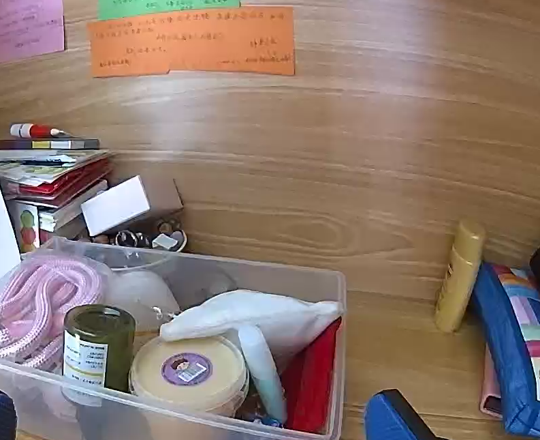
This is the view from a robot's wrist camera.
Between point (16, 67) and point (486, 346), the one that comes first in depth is point (486, 346).
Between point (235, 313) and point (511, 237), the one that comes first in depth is point (235, 313).
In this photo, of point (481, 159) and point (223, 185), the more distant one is point (223, 185).
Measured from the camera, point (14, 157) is 0.35m away.
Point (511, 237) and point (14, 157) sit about 0.50m from each other.
